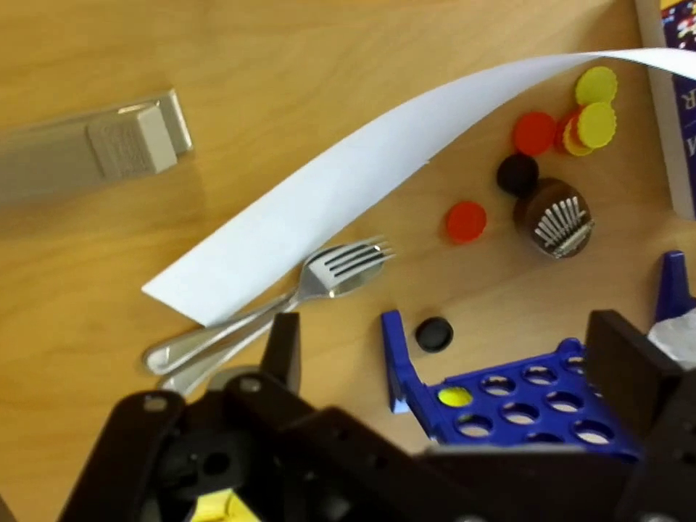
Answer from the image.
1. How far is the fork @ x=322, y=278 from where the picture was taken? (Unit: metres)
0.377 m
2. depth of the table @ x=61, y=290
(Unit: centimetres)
36.1 cm
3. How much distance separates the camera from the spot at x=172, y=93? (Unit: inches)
12.8 in
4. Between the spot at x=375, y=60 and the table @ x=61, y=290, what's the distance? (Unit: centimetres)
26.2 cm
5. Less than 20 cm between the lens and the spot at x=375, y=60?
no
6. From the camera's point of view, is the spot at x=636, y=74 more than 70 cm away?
no
